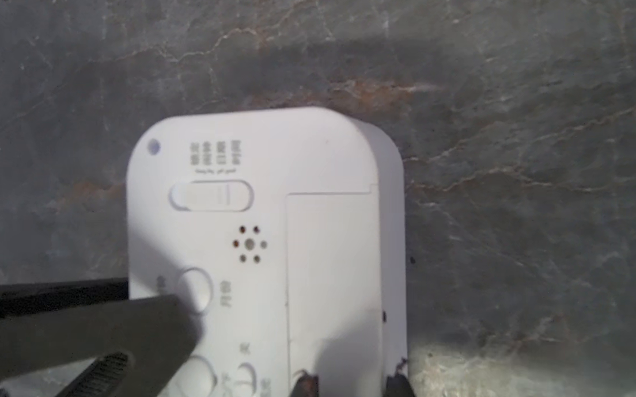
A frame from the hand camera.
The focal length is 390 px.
Prompt: I'd like the distance from the camera to the surface at 510,83. In mm, please.
Response: Looking through the camera, the surface at 510,83 is about 122 mm away.

Prompt: What depth would a depth sensor at the camera report for the surface at 381,320? In mm, please.
Response: The camera sees the surface at 381,320 at a depth of 90 mm.

Prompt: Nearer to camera: the slide switch at 212,196, or the surface at 478,168?
Response: Between the slide switch at 212,196 and the surface at 478,168, the one that comes first in depth is the slide switch at 212,196.

Prompt: depth of the buttons at 196,289
In mm, please.
Response: The image puts the buttons at 196,289 at a depth of 108 mm.

Prompt: Who's farther from the camera here, the surface at 97,346 or the surface at 620,124?
Response: Comparing the surface at 97,346 with the surface at 620,124, the object at greater depth is the surface at 620,124.

Prompt: Need depth of the surface at 184,379 from the camera. In mm, please.
Response: Looking through the camera, the surface at 184,379 is about 112 mm away.

Prompt: Given 70 mm, is the surface at 157,132 nearer the camera than that?
Response: no

